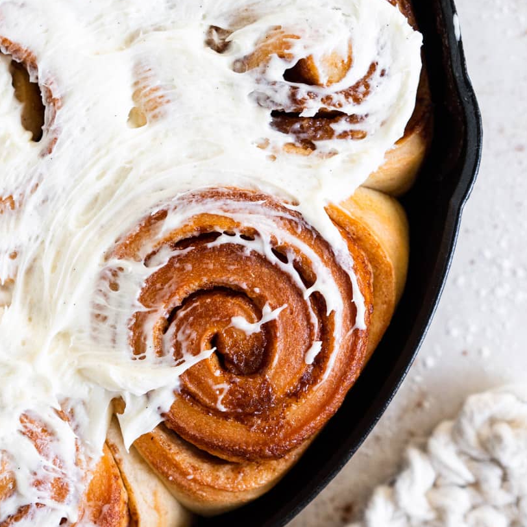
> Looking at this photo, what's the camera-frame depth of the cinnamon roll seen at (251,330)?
44.1 cm from the camera.
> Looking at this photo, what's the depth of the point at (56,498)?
44.8 cm from the camera.
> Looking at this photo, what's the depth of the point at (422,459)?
53.3 cm from the camera.
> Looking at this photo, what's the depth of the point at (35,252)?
44.2 cm from the camera.
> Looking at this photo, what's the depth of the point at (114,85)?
43.8 cm from the camera.
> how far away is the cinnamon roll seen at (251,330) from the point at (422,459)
11.6 cm or so.
